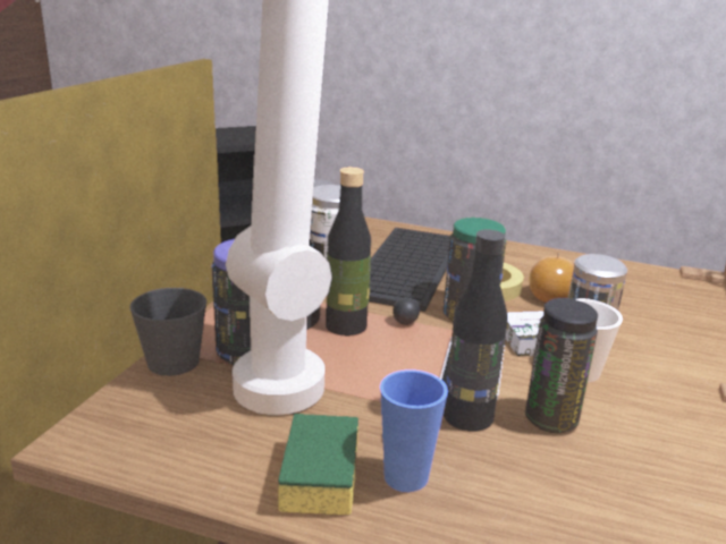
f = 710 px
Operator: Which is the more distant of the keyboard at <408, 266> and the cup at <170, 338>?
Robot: Checking the keyboard at <408, 266> against the cup at <170, 338>, the farther from the camera turns out to be the keyboard.
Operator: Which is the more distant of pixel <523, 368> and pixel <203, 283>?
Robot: Checking pixel <523, 368> against pixel <203, 283>, the farther from the camera turns out to be pixel <203, 283>.
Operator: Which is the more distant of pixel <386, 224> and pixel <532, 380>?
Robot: Checking pixel <386, 224> against pixel <532, 380>, the farther from the camera turns out to be pixel <386, 224>.
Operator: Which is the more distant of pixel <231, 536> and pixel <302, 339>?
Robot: Checking pixel <231, 536> against pixel <302, 339>, the farther from the camera turns out to be pixel <302, 339>.
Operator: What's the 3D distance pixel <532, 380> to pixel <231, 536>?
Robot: The straight-line distance between pixel <532, 380> and pixel <231, 536> is 14.3 inches.
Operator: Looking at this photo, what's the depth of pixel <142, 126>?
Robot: Pixel <142, 126> lies at roughly 50.2 inches from the camera.
